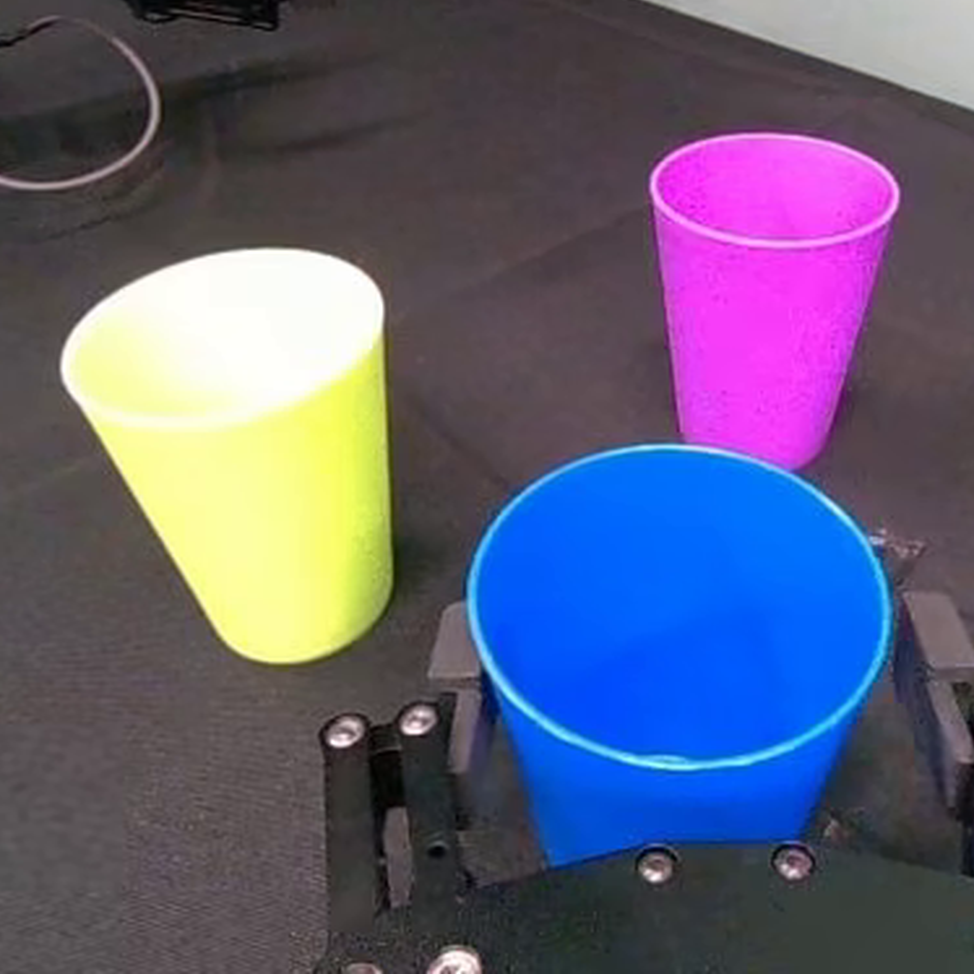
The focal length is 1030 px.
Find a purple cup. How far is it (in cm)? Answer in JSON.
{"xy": [774, 220], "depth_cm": 30.3}
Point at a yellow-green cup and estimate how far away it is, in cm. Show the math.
Position in the image: (225, 376)
Endpoints: (177, 265), (384, 603)
Span in pixels = √((384 − 177)² + (603 − 265)²) = 396 px
True span ≈ 9.2 cm
Distance = focal length × true span / span in pixels = 1030 × 9.2 / 396 = 23.9 cm
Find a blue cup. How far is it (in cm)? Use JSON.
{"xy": [683, 615], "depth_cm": 19.6}
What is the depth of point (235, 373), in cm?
24.0
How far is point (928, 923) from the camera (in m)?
0.12
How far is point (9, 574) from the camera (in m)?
0.27
